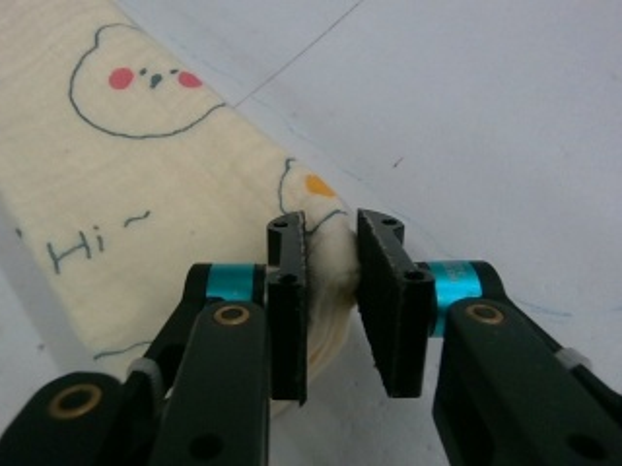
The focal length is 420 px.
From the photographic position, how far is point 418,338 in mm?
75

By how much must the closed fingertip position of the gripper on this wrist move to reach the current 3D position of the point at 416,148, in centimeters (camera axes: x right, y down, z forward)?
(3.1, -3.3, 2.1)

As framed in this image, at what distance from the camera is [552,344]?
7.0 centimetres

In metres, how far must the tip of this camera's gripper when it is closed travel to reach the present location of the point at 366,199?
0.027

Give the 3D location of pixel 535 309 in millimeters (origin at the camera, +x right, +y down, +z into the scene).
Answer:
(59, 20, 114)

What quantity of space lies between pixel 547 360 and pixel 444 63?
11.6cm

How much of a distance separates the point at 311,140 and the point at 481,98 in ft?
0.185

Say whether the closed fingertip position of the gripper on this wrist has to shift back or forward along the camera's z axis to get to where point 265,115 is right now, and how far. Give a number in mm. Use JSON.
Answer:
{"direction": "forward", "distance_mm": 30}

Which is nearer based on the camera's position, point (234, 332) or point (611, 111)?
point (234, 332)

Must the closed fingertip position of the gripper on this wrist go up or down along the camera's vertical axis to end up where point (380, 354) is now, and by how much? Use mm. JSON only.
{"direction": "down", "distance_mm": 17}

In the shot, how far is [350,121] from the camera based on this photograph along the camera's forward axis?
0.139 metres

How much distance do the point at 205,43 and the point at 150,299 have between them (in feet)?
0.360

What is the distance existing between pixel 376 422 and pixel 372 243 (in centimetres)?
4.8

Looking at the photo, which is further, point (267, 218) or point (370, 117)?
point (370, 117)

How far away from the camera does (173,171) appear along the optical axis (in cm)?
10.0

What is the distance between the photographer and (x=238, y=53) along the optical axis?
0.505ft

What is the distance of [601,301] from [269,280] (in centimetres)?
9.3

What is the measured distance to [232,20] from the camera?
161mm

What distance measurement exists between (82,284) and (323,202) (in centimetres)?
5.6

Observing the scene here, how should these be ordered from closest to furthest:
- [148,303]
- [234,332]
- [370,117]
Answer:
[234,332] → [148,303] → [370,117]

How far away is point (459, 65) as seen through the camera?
0.145 m

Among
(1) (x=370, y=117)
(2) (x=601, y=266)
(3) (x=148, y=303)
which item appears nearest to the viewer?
(3) (x=148, y=303)

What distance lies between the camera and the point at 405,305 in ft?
0.237

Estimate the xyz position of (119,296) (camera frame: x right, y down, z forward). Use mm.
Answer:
(-41, 14, 89)

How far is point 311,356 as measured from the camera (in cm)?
9.7

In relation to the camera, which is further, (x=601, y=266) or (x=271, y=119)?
(x=271, y=119)

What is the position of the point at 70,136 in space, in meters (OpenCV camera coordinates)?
(-0.061, -0.025, 0.104)
